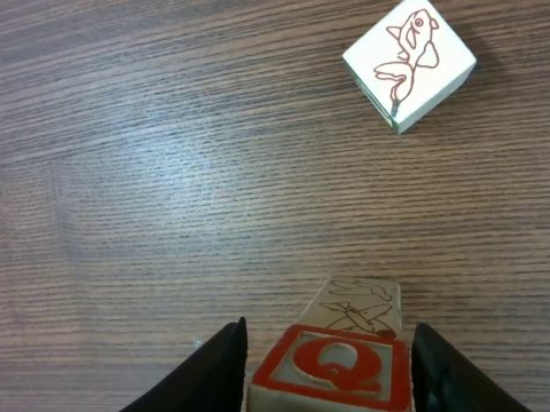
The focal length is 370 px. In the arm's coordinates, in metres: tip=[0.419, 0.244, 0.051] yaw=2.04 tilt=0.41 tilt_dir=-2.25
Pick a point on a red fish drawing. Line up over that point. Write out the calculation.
Red fish drawing: at (417, 56)
Spot straight below the gripper: (327, 341)
Gap right in the image ≈ 0.022 m
Gap up in the image ≈ 0.079 m
Image right, in the arm's axes = (cos(yaw), sin(yaw)) = (cos(2.04), sin(2.04)) = (-0.452, 0.892)
Image up, in the arm's axes = (-sin(yaw), cos(yaw)) = (-0.892, -0.452)
Move = gap right * image right + gap up * image up = 0.022 * (-0.452, 0.892) + 0.079 * (-0.892, -0.452) = (-0.080, -0.016) m
Goal = tip + move = (0.419, 0.244) + (-0.080, -0.016) = (0.339, 0.228) m
Length of the move = sqrt((-0.080)^2 + (-0.016)^2) = 0.082 m
Lined up already (within 0.02 m)? 0.082 >= 0.02, so no
